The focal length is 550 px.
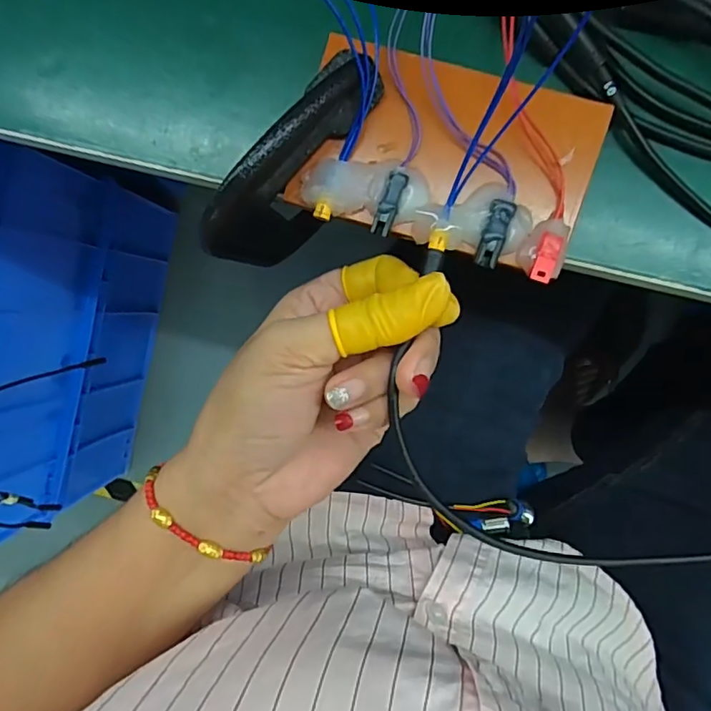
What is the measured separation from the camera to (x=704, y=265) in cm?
22.6

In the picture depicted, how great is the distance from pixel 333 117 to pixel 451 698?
228mm

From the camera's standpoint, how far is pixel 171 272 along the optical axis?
1.000 m

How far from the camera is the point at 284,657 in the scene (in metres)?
0.207

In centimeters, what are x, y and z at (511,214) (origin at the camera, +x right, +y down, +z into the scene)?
(6.2, -5.6, 21.9)

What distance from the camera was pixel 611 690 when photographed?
0.307 meters

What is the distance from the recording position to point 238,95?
244mm

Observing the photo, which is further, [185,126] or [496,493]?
[496,493]

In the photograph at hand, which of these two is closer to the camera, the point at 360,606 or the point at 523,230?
the point at 523,230

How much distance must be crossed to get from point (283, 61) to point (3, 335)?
1.910 ft

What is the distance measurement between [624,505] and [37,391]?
697 millimetres

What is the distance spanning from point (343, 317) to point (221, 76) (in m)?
0.125

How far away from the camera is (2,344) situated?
665 millimetres

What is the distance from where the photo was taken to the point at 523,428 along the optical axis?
1.308ft

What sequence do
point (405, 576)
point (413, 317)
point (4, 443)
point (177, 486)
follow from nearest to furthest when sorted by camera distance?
point (413, 317), point (177, 486), point (405, 576), point (4, 443)

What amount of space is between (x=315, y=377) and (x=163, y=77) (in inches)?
6.04

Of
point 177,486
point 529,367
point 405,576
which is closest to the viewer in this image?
point 177,486

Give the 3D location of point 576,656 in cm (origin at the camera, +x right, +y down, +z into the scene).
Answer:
(12.8, 17.4, 31.9)

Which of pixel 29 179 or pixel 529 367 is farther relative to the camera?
pixel 29 179

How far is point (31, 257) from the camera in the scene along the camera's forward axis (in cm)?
66.6

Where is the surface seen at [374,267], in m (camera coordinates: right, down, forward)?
(0.009, -0.039, 0.247)

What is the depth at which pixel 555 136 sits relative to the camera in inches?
8.70

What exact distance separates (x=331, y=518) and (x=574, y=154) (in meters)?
0.250
